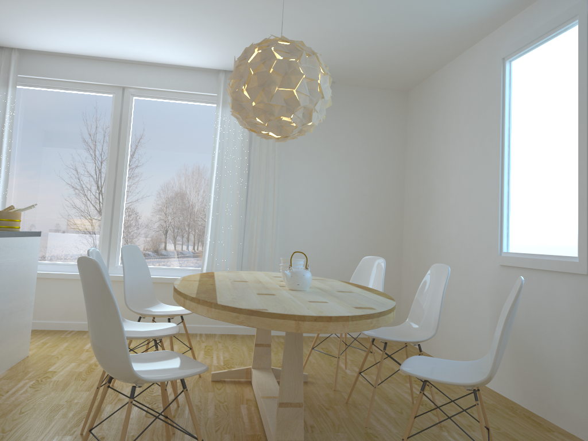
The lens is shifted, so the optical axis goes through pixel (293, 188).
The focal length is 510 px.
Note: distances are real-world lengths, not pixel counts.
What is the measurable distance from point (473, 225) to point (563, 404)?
1.49 m

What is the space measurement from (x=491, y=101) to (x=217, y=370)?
2.92m

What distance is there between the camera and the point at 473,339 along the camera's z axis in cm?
396

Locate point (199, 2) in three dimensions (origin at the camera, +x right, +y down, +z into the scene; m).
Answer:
(-0.70, -1.38, 3.76)

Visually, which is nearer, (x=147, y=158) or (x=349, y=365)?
(x=349, y=365)

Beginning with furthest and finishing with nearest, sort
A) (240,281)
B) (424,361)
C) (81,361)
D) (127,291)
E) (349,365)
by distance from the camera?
1. (349,365)
2. (81,361)
3. (127,291)
4. (240,281)
5. (424,361)

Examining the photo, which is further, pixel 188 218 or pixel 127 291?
pixel 188 218

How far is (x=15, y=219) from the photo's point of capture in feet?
12.1

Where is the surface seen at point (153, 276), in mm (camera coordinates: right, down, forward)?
(-1409, 883, 5099)

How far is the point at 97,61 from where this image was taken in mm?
5179

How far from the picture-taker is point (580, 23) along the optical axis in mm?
2953

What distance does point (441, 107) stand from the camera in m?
4.83

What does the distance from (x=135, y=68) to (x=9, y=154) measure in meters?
1.48

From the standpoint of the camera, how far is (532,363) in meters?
3.24

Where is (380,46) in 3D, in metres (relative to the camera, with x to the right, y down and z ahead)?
(0.75, -1.23, 4.41)

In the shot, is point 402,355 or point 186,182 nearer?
point 402,355

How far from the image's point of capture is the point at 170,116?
534 centimetres

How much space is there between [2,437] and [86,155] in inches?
128

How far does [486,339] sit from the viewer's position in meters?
3.78

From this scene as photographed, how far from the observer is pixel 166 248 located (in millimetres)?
5220

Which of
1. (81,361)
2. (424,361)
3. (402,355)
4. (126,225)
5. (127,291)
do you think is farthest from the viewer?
(126,225)

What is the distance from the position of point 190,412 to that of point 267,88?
167 centimetres

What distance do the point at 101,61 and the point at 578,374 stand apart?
4853 millimetres
